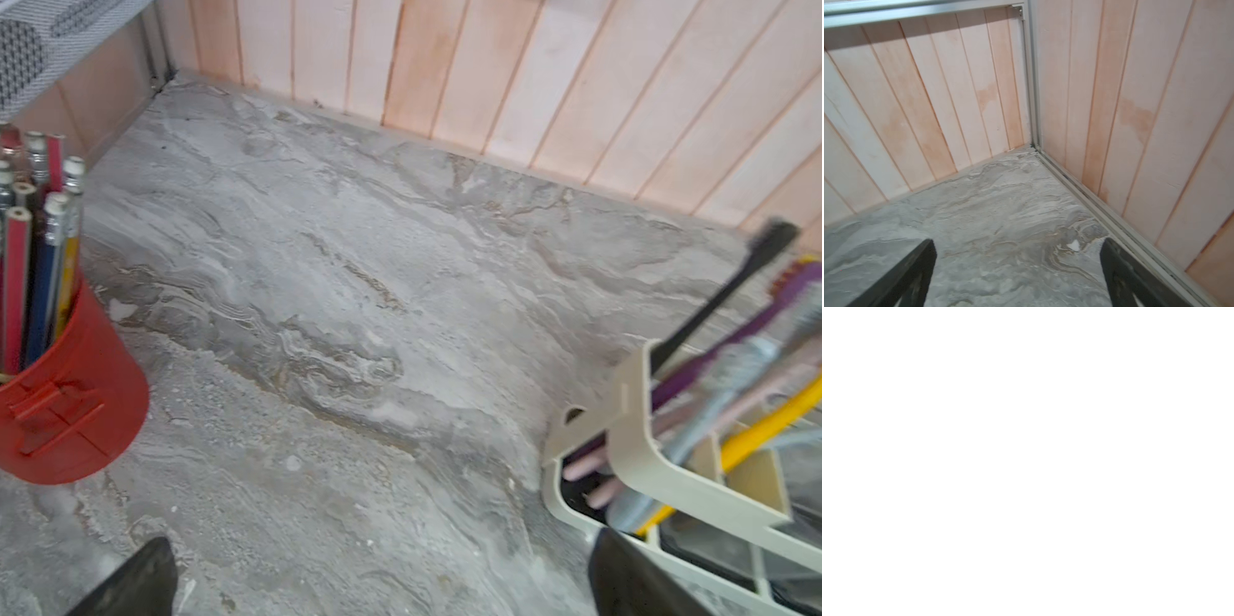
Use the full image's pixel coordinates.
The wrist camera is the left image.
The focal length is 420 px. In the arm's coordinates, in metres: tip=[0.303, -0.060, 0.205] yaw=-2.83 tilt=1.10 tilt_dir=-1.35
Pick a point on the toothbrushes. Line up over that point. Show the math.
Toothbrushes: pixel (733, 350)
Spot straight below the gripper: (328, 600)
Gap right in the picture ≈ 0.166 m
Gap up in the picture ≈ 0.081 m
Picture right, in the arm's axes = (cos(yaw), sin(yaw)) = (cos(-2.83), sin(-2.83)) = (-0.952, -0.307)
Picture up, in the arm's axes = (-sin(yaw), cos(yaw)) = (0.307, -0.952)
Move = gap right * picture right + gap up * picture up = 0.166 * (-0.952, -0.307) + 0.081 * (0.307, -0.952) = (-0.133, -0.128) m
Target = tip + move = (0.303, -0.060) + (-0.133, -0.128) = (0.170, -0.188) m
Length of the move = sqrt((-0.133)^2 + (-0.128)^2) = 0.185 m
Lined up before moving (within 0.02 m)? 0.185 >= 0.02, so no
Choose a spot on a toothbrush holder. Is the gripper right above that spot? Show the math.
Toothbrush holder: pixel (635, 448)
Spot straight below the gripper: (328, 600)
Gap right in the picture ≈ 0.150 m
Gap up in the picture ≈ 0.058 m
Picture right, in the arm's axes = (cos(yaw), sin(yaw)) = (cos(-2.83), sin(-2.83)) = (-0.952, -0.307)
Picture up, in the arm's axes = (-sin(yaw), cos(yaw)) = (0.307, -0.952)
Move = gap right * picture right + gap up * picture up = 0.150 * (-0.952, -0.307) + 0.058 * (0.307, -0.952) = (-0.125, -0.101) m
Target = tip + move = (0.303, -0.060) + (-0.125, -0.101) = (0.178, -0.161) m
Length of the move = sqrt((-0.125)^2 + (-0.101)^2) = 0.161 m
Lined up (within 0.02 m)? 0.161 >= 0.02, so no
